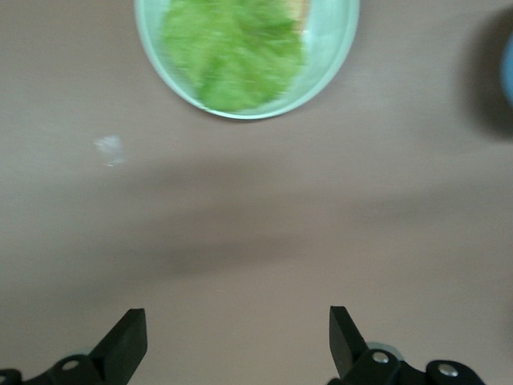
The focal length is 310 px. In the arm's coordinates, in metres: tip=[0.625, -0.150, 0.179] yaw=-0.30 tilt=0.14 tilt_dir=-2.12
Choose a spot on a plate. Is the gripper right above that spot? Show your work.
Plate: pixel (337, 57)
Spot straight below the gripper: (255, 214)
Offset right in the image ≈ 0.081 m
Offset up in the image ≈ 0.158 m
Image right, in the arm's axes = (cos(yaw), sin(yaw)) = (cos(-0.30), sin(-0.30)) = (0.955, -0.296)
Image up, in the arm's axes = (-sin(yaw), cos(yaw)) = (0.296, 0.955)
Move = offset right × image right + offset up × image up = 0.081 × (0.955, -0.296) + 0.158 × (0.296, 0.955) = (0.124, 0.127) m
Target = tip + move = (0.625, -0.150) + (0.124, 0.127) = (0.749, -0.023) m
Distance to move = √(0.124² + 0.127²) = 0.177 m
Lined up (within 0.02 m)? 0.177 ≥ 0.02, so no
